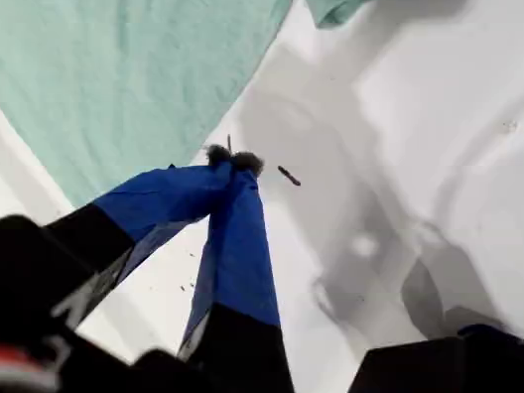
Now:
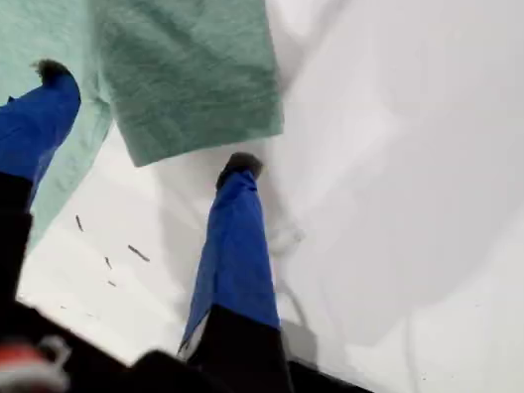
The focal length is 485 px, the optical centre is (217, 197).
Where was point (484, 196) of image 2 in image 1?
out of view
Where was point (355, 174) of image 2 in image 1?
out of view
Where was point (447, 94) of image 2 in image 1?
out of view
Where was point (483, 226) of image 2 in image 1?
out of view
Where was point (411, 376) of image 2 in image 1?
out of view
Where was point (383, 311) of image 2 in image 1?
out of view
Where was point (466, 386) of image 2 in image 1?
out of view
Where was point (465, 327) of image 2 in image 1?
out of view
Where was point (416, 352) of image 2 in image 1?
out of view
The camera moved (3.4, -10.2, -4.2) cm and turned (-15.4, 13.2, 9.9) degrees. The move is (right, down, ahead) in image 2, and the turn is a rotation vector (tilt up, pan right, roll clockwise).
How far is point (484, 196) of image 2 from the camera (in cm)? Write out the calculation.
In image 1: out of view, so can't triangulate
Depth ≈ 20.8 cm
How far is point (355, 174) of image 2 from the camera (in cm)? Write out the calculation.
In image 1: out of view, so can't triangulate
Depth ≈ 21.6 cm
